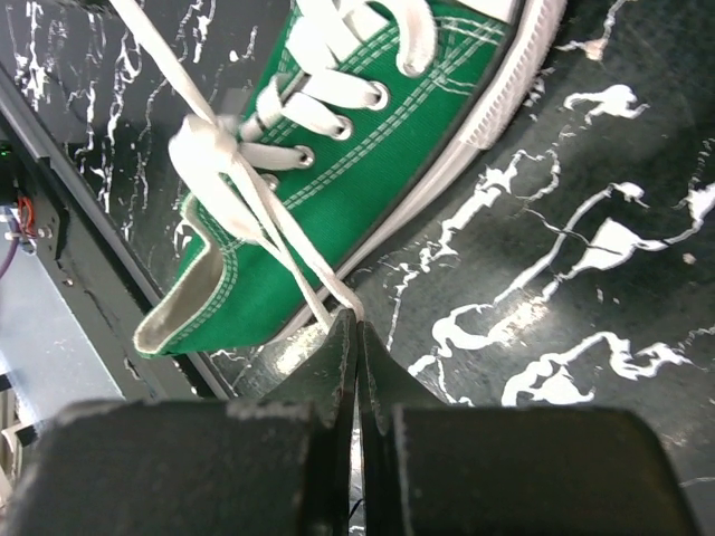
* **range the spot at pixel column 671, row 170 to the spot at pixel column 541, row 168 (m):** 0.040
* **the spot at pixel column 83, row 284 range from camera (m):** 0.432
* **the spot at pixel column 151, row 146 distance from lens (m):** 0.308
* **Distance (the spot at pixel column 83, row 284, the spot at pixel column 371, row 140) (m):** 0.397
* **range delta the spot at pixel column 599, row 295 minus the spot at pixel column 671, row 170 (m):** 0.022
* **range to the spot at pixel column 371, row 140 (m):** 0.157
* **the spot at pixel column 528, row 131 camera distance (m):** 0.159
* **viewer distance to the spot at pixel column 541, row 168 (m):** 0.160
